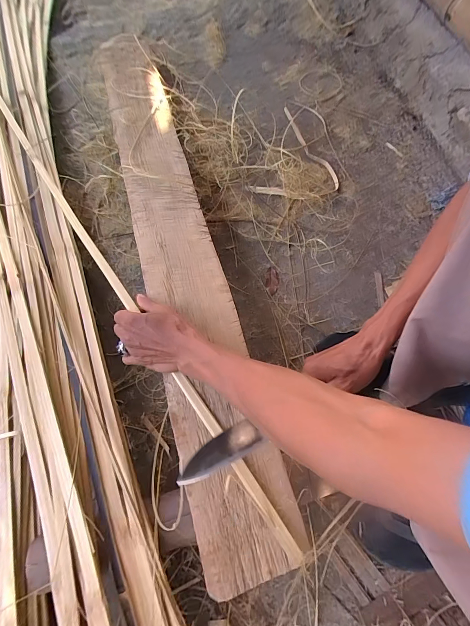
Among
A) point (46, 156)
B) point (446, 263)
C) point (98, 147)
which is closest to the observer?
point (446, 263)

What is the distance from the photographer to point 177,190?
0.574m

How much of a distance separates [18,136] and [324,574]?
0.931 m

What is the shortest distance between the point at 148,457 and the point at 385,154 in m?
0.815

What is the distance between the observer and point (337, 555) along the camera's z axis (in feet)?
1.479

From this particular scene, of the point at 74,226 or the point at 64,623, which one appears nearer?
the point at 64,623

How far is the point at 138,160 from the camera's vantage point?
1.911ft

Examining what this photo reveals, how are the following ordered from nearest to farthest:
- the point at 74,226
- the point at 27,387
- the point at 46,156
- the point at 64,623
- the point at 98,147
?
the point at 64,623
the point at 27,387
the point at 74,226
the point at 46,156
the point at 98,147

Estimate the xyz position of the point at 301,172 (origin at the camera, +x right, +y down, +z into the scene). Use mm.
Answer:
(147, -311, 688)

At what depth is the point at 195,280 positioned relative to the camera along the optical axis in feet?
1.642

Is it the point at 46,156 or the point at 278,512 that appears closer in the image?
the point at 278,512

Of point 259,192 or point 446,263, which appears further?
point 259,192

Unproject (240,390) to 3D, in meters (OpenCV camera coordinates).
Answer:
(0.005, 0.074, 0.296)

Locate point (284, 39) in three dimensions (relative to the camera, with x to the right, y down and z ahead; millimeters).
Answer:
(140, -771, 876)

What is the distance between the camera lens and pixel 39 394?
45.2 centimetres

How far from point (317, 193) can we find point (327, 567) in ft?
2.146

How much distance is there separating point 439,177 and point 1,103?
3.195 feet

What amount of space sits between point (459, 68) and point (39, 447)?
1073 millimetres

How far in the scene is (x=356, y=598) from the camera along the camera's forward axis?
1.414 feet

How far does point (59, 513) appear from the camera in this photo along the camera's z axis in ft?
1.283

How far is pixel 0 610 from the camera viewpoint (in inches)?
15.50

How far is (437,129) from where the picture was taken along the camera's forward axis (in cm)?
74.4

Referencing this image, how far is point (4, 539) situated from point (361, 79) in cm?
119.4
